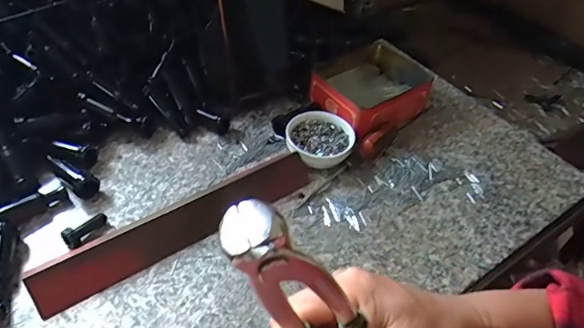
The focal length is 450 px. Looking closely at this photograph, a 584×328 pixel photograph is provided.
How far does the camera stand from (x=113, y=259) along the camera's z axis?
0.37 meters

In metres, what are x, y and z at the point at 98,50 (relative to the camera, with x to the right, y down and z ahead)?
(-0.215, -0.127, 0.500)

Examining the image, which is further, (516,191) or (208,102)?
(208,102)

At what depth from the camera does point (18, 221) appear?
15.61 inches

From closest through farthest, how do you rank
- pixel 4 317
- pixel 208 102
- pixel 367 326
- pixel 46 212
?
pixel 367 326, pixel 4 317, pixel 46 212, pixel 208 102

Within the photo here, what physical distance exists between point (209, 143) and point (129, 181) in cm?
9.5

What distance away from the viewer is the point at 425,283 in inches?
15.54

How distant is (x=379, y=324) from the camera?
24.0 centimetres

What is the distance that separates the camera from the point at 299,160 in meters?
0.46

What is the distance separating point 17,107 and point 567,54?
30.00 inches

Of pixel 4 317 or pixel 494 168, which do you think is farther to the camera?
pixel 494 168

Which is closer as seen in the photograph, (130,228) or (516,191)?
(130,228)

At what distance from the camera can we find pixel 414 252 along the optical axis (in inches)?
16.44

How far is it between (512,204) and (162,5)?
450mm

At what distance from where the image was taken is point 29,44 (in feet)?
1.55

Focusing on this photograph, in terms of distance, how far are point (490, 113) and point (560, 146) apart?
0.295ft

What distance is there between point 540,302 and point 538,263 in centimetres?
69.5

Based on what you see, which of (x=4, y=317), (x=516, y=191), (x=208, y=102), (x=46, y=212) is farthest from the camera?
(x=208, y=102)

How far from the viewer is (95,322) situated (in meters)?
0.35

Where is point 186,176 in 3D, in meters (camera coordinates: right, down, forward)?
(-0.109, 0.013, 0.463)

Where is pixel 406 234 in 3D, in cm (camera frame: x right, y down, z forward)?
(10.9, 6.8, 43.0)

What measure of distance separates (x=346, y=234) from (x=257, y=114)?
19.8cm

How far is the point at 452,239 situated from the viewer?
1.412 ft
